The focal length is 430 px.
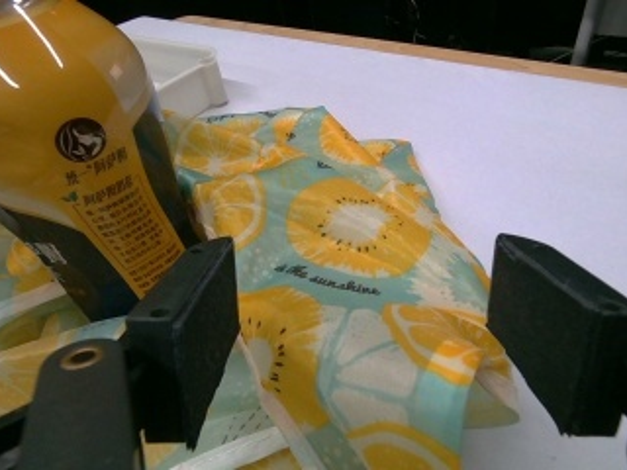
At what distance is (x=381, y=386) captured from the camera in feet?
0.270

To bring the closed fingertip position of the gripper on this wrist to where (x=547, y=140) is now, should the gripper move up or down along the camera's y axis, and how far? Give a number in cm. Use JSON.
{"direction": "up", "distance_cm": 6.8}

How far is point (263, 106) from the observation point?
358 millimetres

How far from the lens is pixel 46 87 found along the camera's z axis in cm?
9.7

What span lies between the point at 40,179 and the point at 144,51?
1.237 feet

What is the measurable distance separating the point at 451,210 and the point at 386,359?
16.5 centimetres

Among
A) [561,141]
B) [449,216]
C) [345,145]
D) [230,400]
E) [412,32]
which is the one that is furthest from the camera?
[412,32]

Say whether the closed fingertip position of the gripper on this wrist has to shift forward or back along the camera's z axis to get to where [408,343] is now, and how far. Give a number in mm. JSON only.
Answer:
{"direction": "back", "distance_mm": 25}

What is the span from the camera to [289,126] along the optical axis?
209 millimetres

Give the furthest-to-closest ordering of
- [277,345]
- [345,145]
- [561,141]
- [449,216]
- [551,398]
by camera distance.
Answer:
1. [561,141]
2. [449,216]
3. [345,145]
4. [277,345]
5. [551,398]

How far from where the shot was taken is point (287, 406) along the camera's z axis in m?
0.092

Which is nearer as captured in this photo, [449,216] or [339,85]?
[449,216]

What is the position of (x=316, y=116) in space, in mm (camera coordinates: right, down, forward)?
(2, -58, 208)

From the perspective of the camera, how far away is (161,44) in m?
0.405

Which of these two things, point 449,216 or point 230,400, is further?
point 449,216

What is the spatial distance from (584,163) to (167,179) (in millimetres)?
237

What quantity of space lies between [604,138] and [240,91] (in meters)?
0.290

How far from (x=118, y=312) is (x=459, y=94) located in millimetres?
292

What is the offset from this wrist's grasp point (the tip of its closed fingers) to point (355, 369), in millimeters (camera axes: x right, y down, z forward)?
(-4, 20, -27)

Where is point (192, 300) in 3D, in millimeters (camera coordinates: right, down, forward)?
(-20, 11, 70)

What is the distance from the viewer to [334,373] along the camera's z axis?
86 millimetres

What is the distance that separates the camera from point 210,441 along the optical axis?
0.125 m

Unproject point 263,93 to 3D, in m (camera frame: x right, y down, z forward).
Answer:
(-0.044, -0.126, 0.380)

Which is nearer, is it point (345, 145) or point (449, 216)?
point (345, 145)

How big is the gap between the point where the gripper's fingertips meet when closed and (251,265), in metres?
0.030

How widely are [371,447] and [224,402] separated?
2.67 inches

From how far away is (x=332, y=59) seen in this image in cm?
41.4
